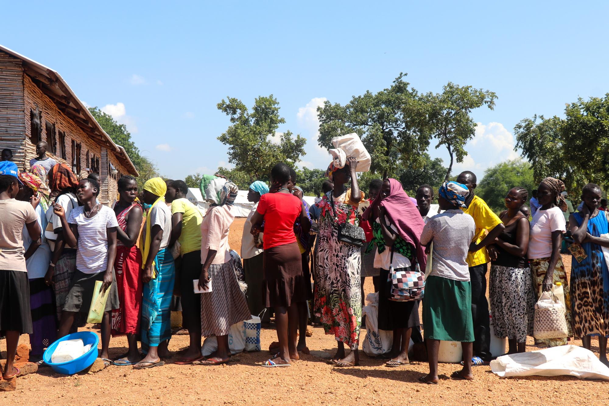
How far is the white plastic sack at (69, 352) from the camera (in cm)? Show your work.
Edges: (51, 355), (84, 349)
Actual size ≈ 32.8 cm
Size in pixels = √((84 - 51)² + (355 - 349)²) = 34 px
Focal length ≈ 460 px
Distance = focal length · actual size / size in pixels = 460 · 32.8 / 34 = 443.8 cm
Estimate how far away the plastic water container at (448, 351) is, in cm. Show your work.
Edges: (438, 351), (462, 351)
Actual size ≈ 24.5 cm
Size in pixels = 462 - 438 = 24 px
Distance = focal length · actual size / size in pixels = 460 · 24.5 / 24 = 469.6 cm
